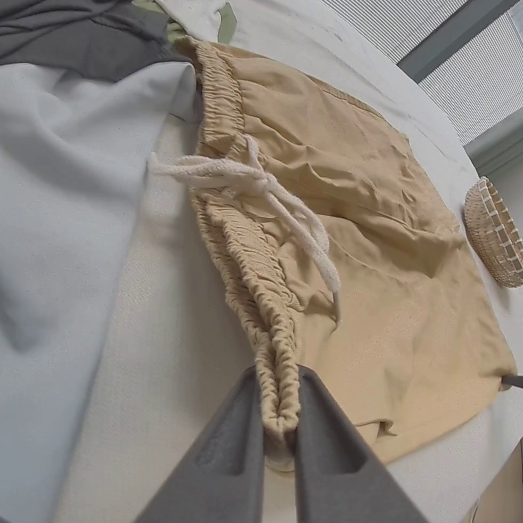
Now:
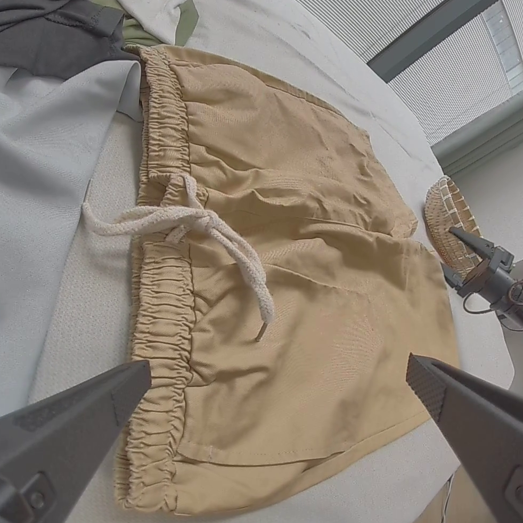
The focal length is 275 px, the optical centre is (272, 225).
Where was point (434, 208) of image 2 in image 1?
[474, 210]
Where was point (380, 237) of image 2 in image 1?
[425, 236]
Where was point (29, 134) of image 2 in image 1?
[82, 136]
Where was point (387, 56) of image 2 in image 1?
[416, 56]
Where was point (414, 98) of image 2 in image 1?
[445, 98]
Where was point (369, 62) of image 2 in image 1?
[399, 63]
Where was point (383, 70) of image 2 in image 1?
[413, 71]
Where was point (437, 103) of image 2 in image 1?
[468, 102]
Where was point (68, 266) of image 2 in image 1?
[125, 272]
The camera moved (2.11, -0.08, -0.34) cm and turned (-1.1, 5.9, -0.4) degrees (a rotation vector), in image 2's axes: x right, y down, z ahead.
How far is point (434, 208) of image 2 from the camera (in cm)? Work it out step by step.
Match in image 1: (474, 210)
Lens distortion: too large to triangulate
Depth ~ 53.9 cm
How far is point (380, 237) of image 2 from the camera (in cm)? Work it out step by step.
Match in image 1: (425, 236)
Lens distortion: too large to triangulate
Depth ~ 30.7 cm
